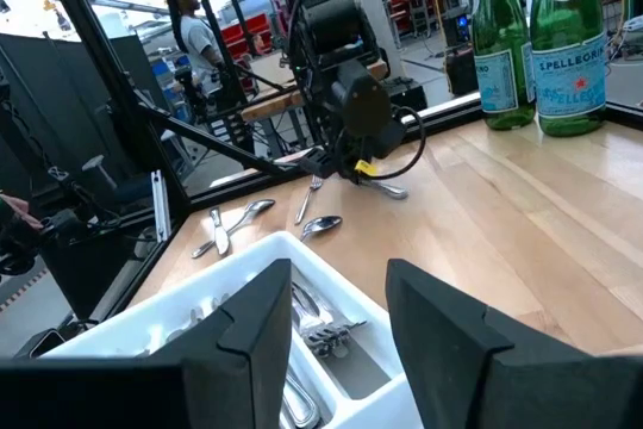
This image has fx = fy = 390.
Left/right offset of the white plastic divided tray at [356, 385] with respect to the end effector?
1. right 1.1 inches 2. left 1.1 inches
Answer:
1.
how far forward must the claw go to be level with the white plastic divided tray at [356, 385]
1. 5.1 inches 2. 3.4 inches
Answer:
1.
According to the camera on the gripper, do we move up or down to point at the white plastic divided tray at [356, 385]?
1. down 2. up
Answer:
1.
Say the depth of the shiny spoon at [322, 224].
1. 14.4 inches 2. 21.5 inches
Answer:
2.
